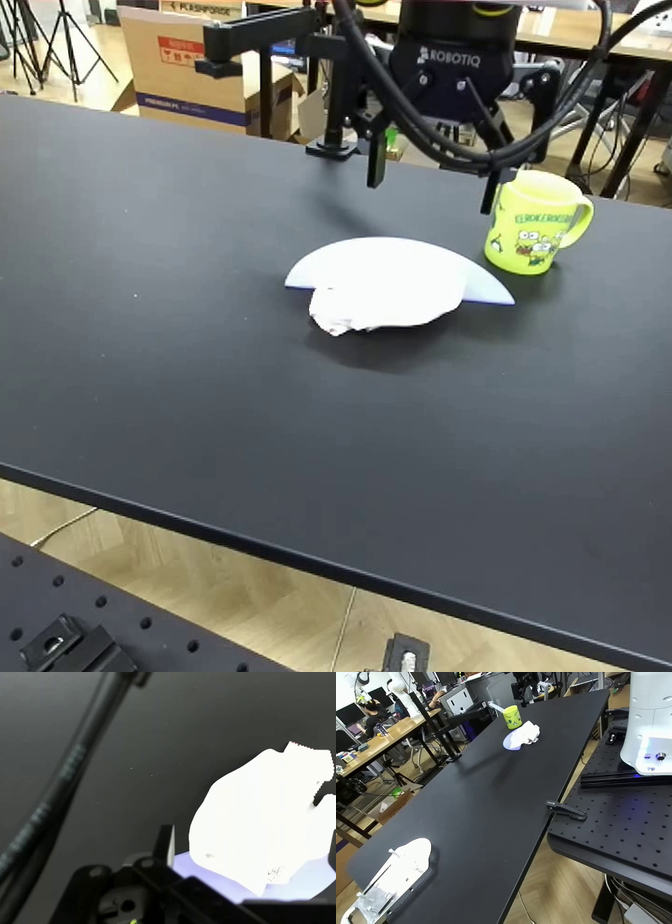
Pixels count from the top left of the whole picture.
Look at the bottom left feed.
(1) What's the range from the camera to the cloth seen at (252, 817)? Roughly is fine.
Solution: about 0.31 meters
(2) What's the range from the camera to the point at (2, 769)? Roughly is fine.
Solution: about 0.34 meters
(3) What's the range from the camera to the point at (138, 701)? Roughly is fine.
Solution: about 0.29 meters
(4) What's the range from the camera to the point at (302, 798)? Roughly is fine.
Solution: about 0.30 meters
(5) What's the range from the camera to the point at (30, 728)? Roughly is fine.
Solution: about 0.31 meters
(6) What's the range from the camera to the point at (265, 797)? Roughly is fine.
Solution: about 0.30 meters
